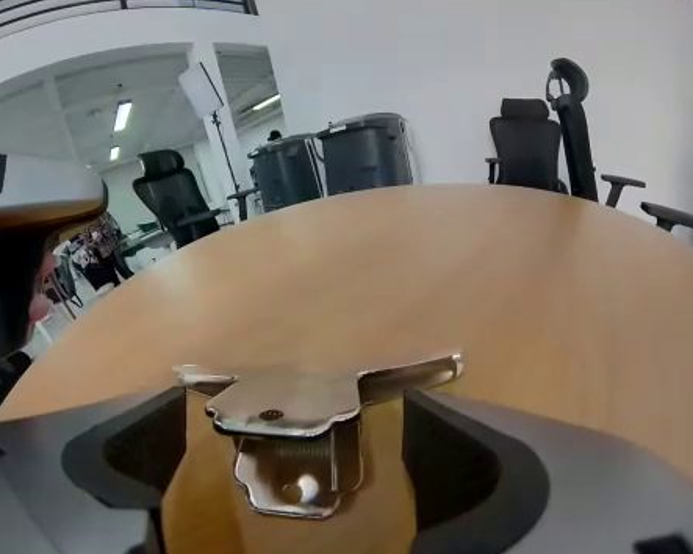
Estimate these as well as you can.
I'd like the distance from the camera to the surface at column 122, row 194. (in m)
Around 3.714 m

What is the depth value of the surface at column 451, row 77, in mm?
Around 1561 mm

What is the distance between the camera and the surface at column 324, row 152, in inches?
Around 68.8 in

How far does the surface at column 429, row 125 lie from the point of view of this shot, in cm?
Around 185.0 cm

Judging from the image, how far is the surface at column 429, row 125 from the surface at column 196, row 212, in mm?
Around 2000 mm

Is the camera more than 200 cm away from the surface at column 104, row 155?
Yes

